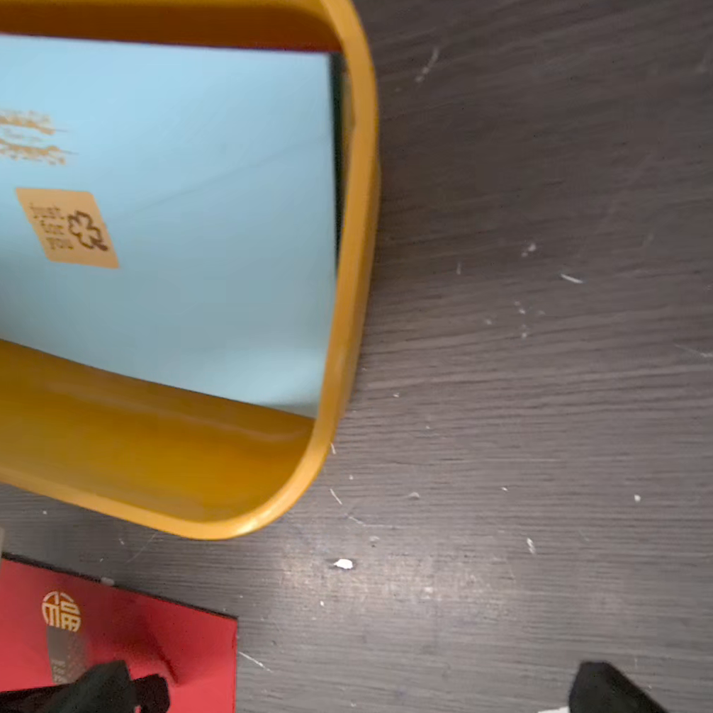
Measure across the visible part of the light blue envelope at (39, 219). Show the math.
Actual span ≈ 11.5 cm
Endpoints: (32, 347), (51, 38)
Span in pixels = sqrt((51 - 32)^2 + (347 - 38)^2) = 310 px
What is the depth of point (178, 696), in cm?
26.4
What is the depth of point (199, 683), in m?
0.26
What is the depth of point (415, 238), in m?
0.18
